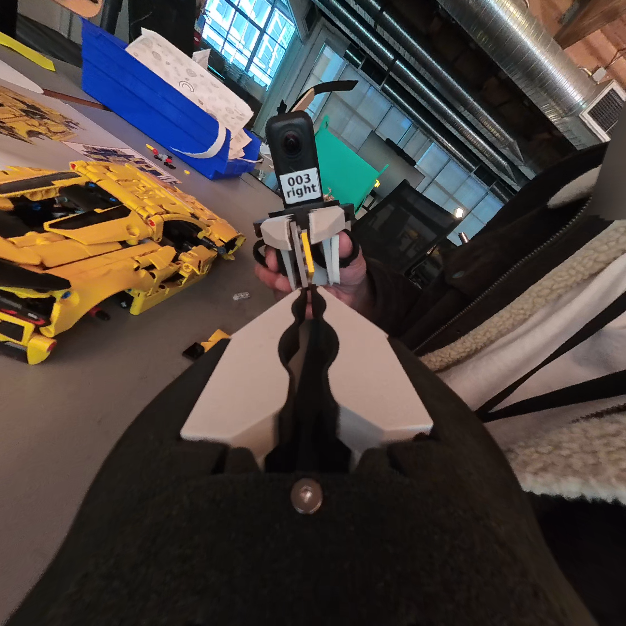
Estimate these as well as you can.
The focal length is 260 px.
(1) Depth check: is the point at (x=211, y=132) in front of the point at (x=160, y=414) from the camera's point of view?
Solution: no
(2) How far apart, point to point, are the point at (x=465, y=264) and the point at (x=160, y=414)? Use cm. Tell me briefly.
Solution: About 36.3 cm apart.
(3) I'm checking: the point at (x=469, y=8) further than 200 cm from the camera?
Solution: yes
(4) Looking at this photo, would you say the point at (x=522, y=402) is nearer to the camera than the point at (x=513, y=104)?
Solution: yes
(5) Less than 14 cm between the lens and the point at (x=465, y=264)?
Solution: no
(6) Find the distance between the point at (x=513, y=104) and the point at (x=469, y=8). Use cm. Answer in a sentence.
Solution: My estimate is 228.1 cm.
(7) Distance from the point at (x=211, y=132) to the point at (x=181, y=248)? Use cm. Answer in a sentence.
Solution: I'd say 36.8 cm.
